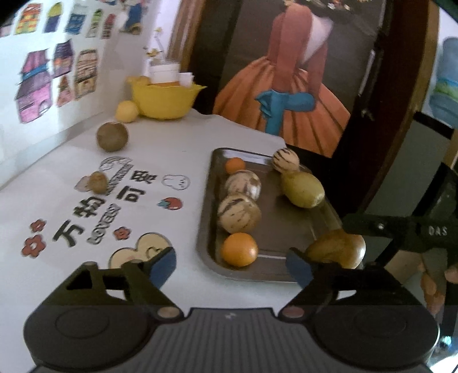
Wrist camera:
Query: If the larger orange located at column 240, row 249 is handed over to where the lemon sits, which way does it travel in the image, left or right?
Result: Left.
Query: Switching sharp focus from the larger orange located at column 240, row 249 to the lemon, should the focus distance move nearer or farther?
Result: Farther.
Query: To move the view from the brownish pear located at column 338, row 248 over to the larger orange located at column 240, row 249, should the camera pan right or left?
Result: Left.
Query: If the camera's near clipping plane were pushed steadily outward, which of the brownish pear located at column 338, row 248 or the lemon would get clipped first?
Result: The brownish pear.
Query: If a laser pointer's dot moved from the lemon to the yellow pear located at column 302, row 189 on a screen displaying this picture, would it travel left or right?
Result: Right.
